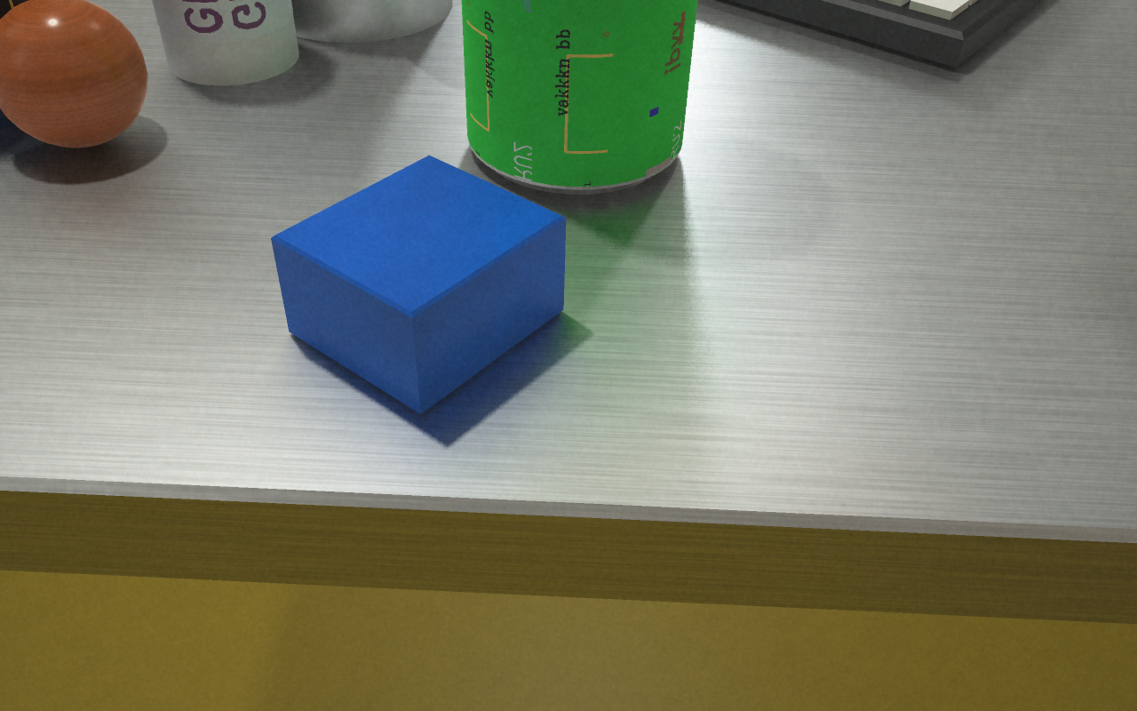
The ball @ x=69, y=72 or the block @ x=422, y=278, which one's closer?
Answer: The block
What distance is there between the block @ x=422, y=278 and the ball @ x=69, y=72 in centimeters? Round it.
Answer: 14 centimeters
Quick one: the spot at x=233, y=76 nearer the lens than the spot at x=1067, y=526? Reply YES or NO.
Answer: NO
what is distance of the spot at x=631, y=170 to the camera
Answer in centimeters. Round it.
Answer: 29 centimeters
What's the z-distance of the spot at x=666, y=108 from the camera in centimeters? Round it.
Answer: 28 centimeters
